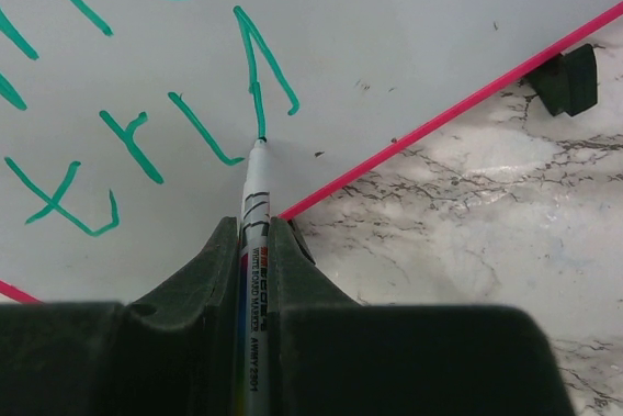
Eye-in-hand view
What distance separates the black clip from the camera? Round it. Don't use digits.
eighteen centimetres
